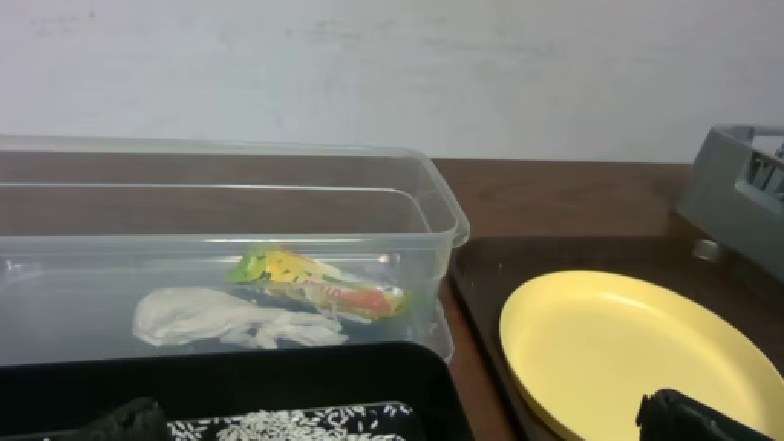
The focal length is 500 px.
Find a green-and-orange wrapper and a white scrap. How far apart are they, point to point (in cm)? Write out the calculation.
Green-and-orange wrapper: pixel (322, 280), depth ≈ 27.5 cm
White scrap: pixel (230, 320), depth ≈ 30.3 cm
Offset in the image plane ≈ 6.6 cm
Depth offset = 30.3 - 27.5 = 2.8 cm
Total distance = √(offset in the image plane² + depth offset²) = √(6.6² + 2.8²) = 7.2 cm
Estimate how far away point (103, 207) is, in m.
0.349
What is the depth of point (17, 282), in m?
0.239
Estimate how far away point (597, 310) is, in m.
0.387
